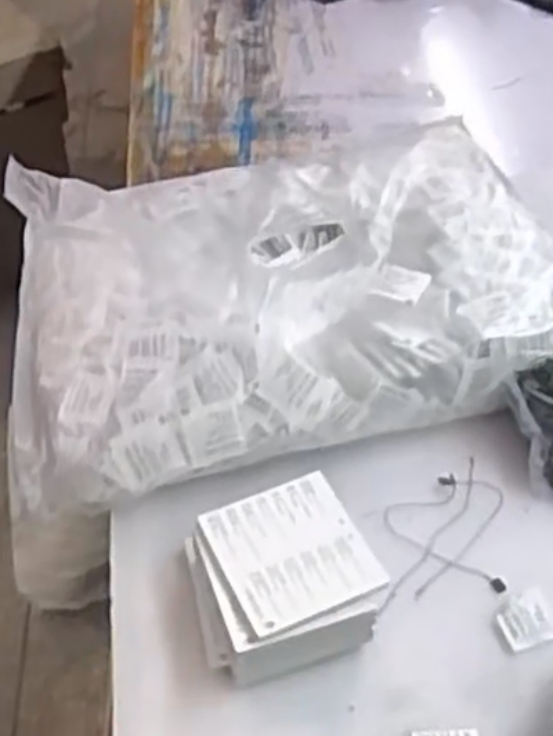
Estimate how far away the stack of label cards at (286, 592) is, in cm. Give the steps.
Edge pixels: (204, 647), (389, 576)
True span ≈ 12.8 cm
Span in the image = √((389 − 204)² + (647 − 576)²) = 198 px
Focal length ≈ 990 px
Depth = focal length × true span ÷ span in the image = 990 × 12.8 ÷ 198 = 64.0 cm
